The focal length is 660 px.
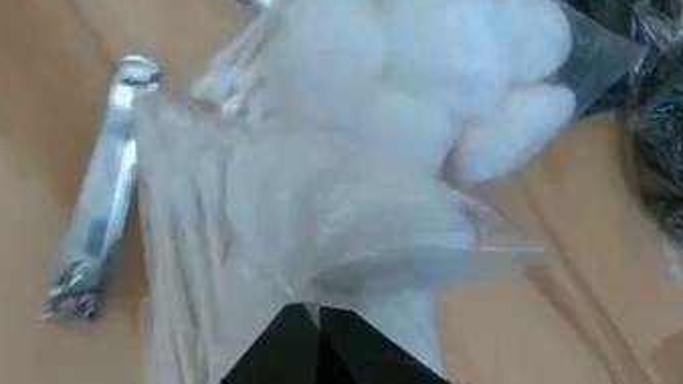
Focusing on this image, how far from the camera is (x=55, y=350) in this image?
7.12 inches

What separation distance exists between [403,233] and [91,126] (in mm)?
110

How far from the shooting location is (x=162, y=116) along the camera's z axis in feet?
0.57

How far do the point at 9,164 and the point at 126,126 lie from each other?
0.04 metres

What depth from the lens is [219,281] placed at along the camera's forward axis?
14.5 cm

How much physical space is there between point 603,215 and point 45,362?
176 mm

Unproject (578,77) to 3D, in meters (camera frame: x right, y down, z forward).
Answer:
(0.065, -0.032, 0.194)

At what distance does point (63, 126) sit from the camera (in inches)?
7.28

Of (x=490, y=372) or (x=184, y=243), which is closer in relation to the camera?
(x=184, y=243)

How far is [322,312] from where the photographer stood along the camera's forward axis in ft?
0.33

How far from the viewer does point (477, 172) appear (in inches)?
7.43

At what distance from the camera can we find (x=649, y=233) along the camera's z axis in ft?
0.72

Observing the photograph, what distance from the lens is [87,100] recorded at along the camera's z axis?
0.613 feet

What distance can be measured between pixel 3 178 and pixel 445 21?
13.1 cm

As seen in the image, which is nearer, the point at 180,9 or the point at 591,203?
the point at 180,9

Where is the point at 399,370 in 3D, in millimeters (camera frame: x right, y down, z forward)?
(7, 22, 80)

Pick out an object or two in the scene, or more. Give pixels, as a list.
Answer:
- clear crinkly sachet (403, 41)
